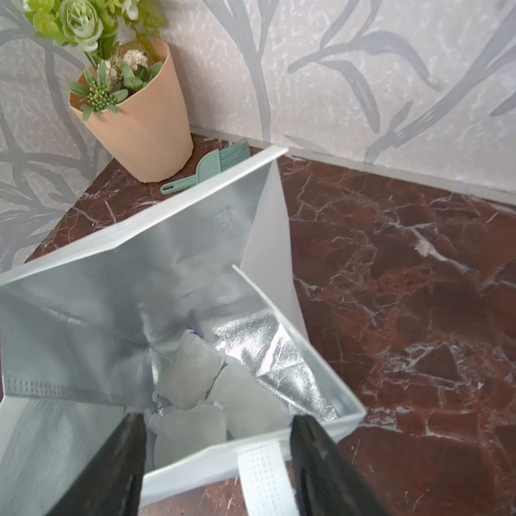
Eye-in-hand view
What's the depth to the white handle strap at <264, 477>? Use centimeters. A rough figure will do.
Maybe 12 cm.
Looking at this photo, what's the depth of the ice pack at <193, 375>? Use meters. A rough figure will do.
About 0.38 m.
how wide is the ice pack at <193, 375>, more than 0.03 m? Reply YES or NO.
YES
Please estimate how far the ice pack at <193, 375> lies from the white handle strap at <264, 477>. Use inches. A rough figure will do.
They're about 11 in apart.
